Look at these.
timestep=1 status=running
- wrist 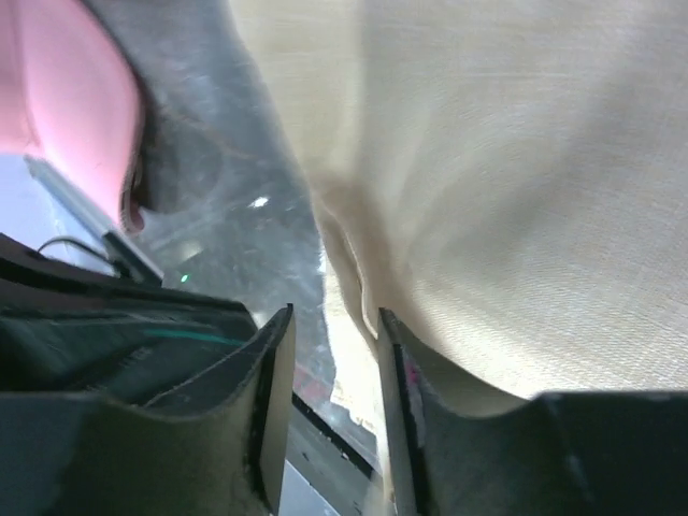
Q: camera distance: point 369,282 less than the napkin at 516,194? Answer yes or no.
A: No
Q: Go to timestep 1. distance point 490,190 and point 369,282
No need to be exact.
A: Estimated: 73 millimetres.
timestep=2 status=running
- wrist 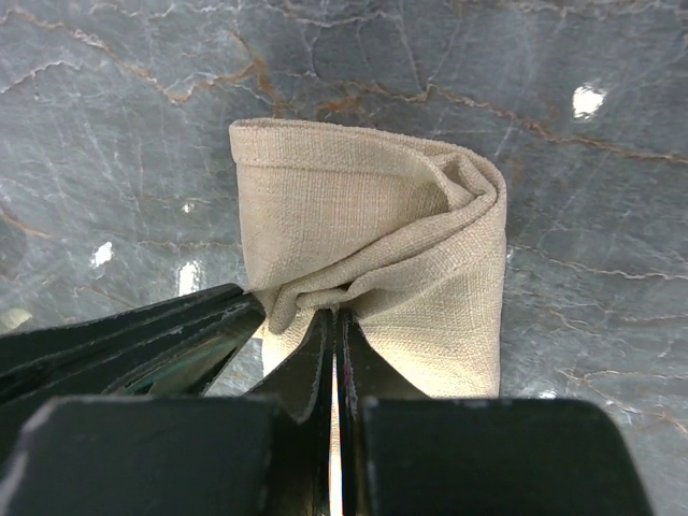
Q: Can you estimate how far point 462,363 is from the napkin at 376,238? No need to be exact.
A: I'd say 56 millimetres.
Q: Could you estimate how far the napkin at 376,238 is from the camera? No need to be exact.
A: Maybe 122 millimetres.
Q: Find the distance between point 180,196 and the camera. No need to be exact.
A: 171 millimetres.
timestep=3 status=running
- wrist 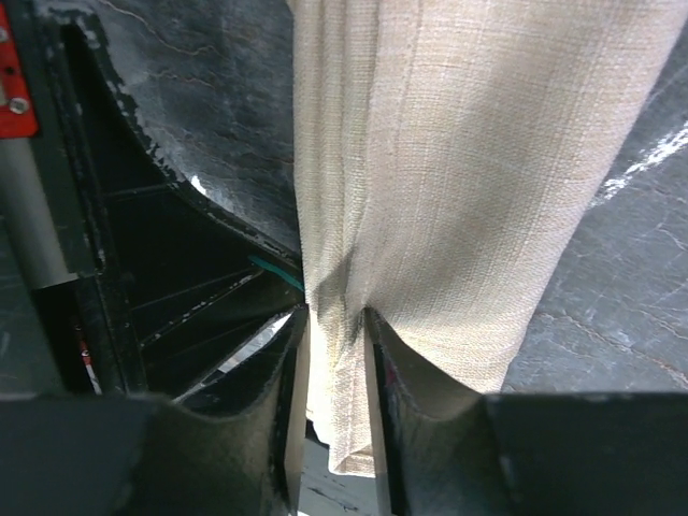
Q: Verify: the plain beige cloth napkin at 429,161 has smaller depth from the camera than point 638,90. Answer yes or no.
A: No
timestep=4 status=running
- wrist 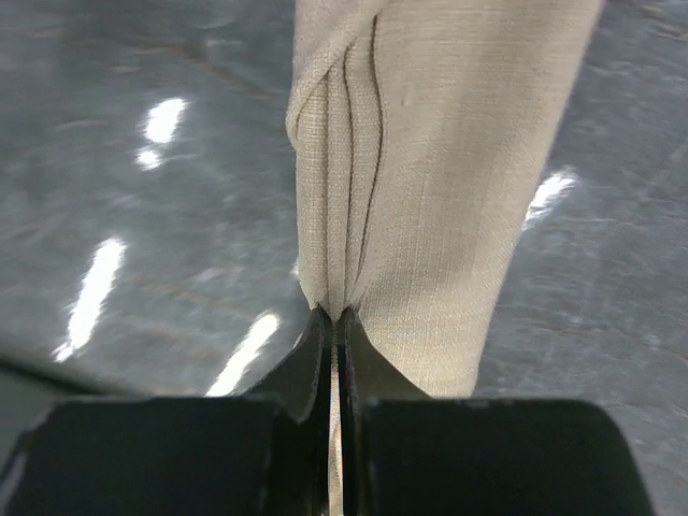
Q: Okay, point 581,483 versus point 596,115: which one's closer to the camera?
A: Point 581,483 is nearer the lens.
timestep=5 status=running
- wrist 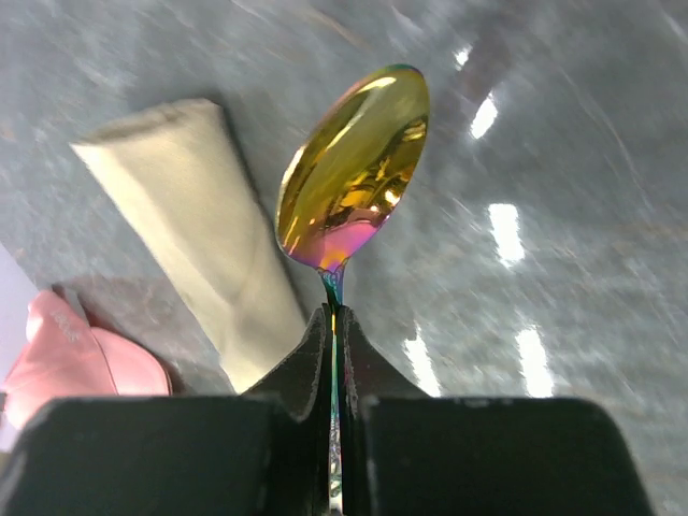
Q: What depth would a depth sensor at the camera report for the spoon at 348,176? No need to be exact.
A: It's about 113 millimetres away.
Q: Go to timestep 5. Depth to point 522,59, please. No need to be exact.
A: 122 millimetres from the camera.
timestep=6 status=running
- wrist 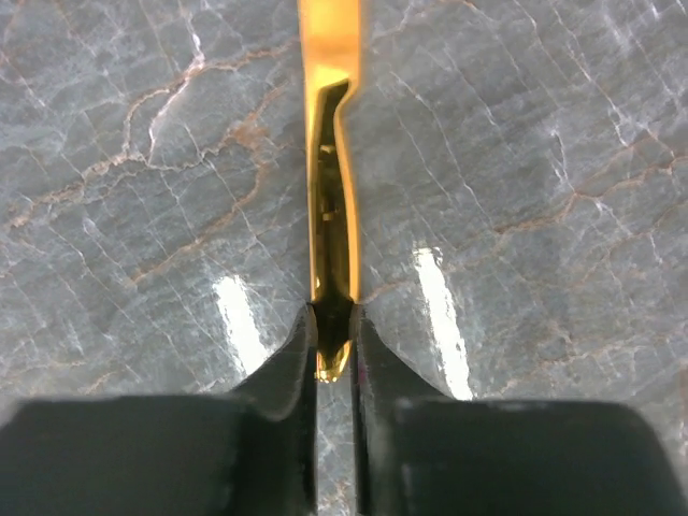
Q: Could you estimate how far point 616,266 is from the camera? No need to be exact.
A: It's about 153 millimetres away.
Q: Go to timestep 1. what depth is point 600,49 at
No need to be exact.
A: Somewhere near 91 millimetres.
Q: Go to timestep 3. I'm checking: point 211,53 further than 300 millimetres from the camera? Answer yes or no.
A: No
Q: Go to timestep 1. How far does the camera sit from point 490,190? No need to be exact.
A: I'd estimate 126 millimetres.
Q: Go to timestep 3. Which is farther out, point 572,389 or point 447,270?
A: Point 572,389 is the farther one.
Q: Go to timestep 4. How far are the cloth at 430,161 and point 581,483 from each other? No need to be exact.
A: 125 millimetres or so.
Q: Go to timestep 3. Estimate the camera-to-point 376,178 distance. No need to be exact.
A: Estimated at 126 millimetres.
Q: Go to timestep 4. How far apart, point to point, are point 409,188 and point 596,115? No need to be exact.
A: 69 millimetres
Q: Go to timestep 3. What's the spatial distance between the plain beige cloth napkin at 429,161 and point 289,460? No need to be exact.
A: Estimated: 89 millimetres.
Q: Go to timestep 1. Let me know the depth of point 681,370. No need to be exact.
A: It's about 114 millimetres away.
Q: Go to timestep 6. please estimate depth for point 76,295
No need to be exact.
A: Roughly 153 millimetres.
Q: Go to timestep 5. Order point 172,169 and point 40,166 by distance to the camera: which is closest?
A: Closer: point 172,169
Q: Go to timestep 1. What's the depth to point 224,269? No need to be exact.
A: Looks like 292 millimetres.
